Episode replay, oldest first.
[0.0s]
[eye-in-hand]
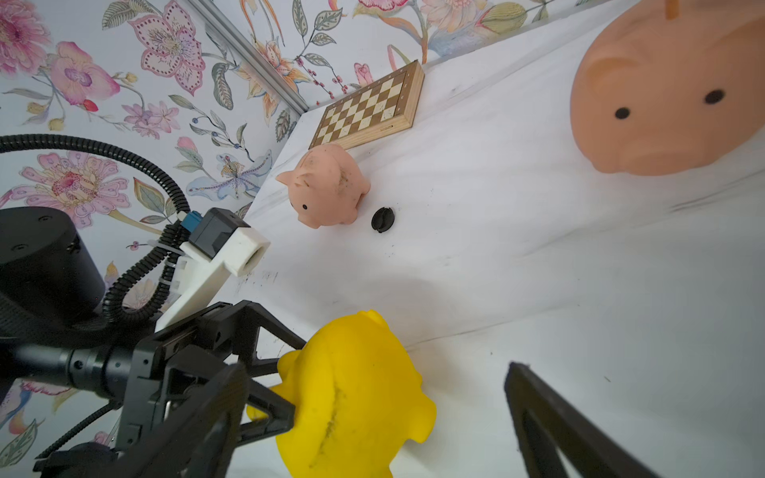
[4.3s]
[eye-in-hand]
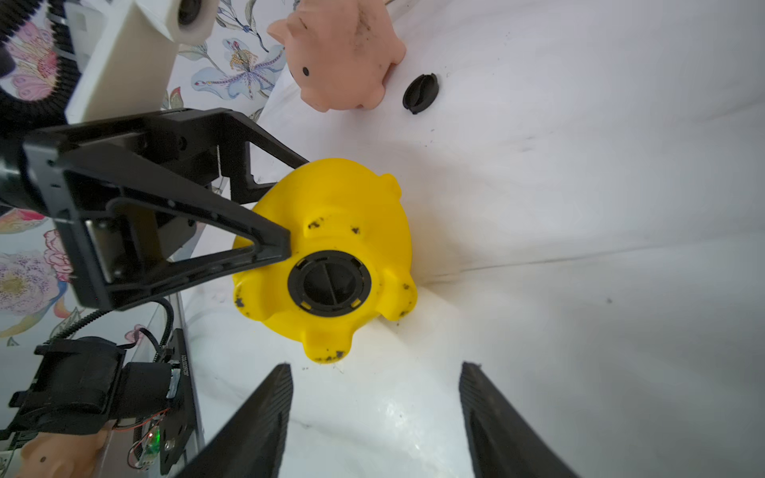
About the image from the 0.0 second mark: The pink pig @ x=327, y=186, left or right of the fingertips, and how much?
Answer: 6.5 centimetres left, roughly.
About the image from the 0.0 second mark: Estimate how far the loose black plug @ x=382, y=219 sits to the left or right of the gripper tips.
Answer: 1.0 centimetres right.
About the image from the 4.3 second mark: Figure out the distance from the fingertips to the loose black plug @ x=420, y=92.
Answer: About 22.4 centimetres from the loose black plug @ x=420, y=92.
